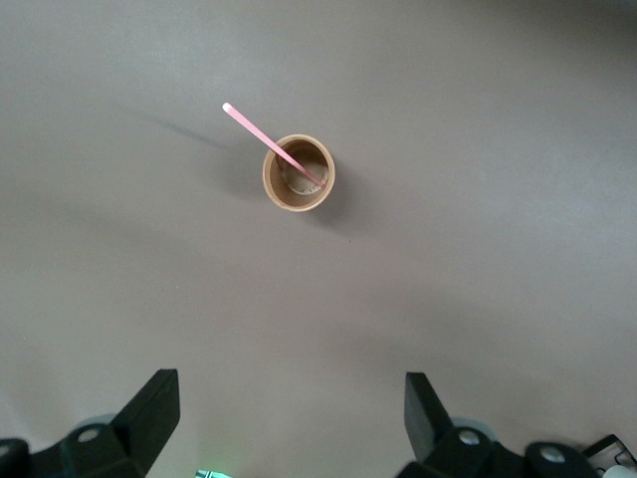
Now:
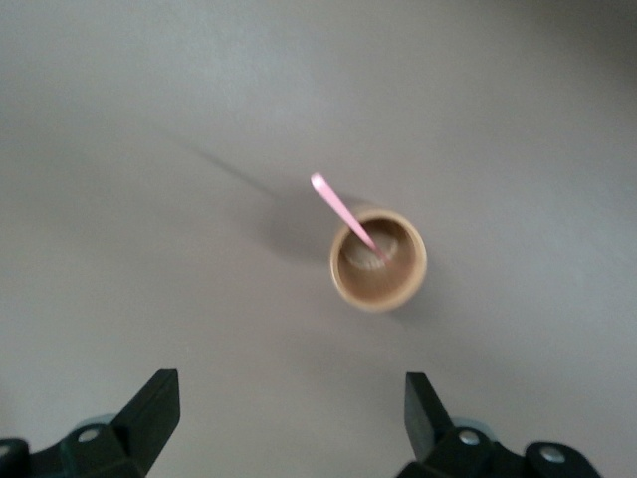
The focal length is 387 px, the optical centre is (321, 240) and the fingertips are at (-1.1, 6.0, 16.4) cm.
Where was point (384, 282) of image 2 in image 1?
[317, 198]
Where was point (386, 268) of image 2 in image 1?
[322, 190]
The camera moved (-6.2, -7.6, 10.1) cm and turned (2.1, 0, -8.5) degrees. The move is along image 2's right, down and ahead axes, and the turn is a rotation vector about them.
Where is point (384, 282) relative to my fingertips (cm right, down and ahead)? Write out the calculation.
Same point in image 1: (317, 198)
Lens distortion: small
Corrected for the turn = (317, 198) rotated by (-2.1, 0, 8.5) degrees = (322, 212)
Disparity in y = 212 − 282 = -70 px
Pixels from centre = 212 − 240 = -28 px
Depth = (focal length × move down − pixels from centre × move ahead) / disparity = (387 × (-7.6) − (-28) × 10.1) / (-70) = (-2941.2 − (-282.8)) / (-70) = -2658.4 / (-70) = 38.0 cm
Right of the camera = (x − centre x) × depth / focal length = (384 − 321) × 38.0 / 387 = 6.2 cm
Down from the camera = (y − centre y) × depth / focal length = (282 − 240) × 38.0 / 387 = 4.1 cm
From the fingertips = (right, down, depth) − fingertips = (6.2, 4.1, 38.0) − (-1.1, 6.0, 16.4) = (7.3, -1.9, 21.6) cm
If I closed now, would that point be between the fingertips? no
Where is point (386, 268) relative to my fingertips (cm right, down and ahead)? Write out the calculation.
Same point in image 1: (322, 190)
Lens distortion: small
Corrected for the turn = (322, 190) rotated by (-2.1, 0, 8.5) degrees = (328, 205)
Disparity in y = 205 − 268 = -63 px
Pixels from centre = 205 − 240 = -35 px
Depth = (focal length × move down − pixels from centre × move ahead) / disparity = (387 × (-7.6) − (-35) × 10.1) / (-63) = (-2941.2 − (-353.5)) / (-63) = -2587.7 / (-63) = 41.1 cm
Right of the camera = (x − centre x) × depth / focal length = (386 − 321) × 41.1 / 387 = 6.9 cm
Down from the camera = (y − centre y) × depth / focal length = (268 − 240) × 41.1 / 387 = 3.0 cm
From the fingertips = (right, down, depth) − fingertips = (6.9, 3.0, 41.1) − (-1.1, 6.0, 16.4) = (8.0, -3.0, 24.7) cm
If I closed now, would that point be between the fingertips? no
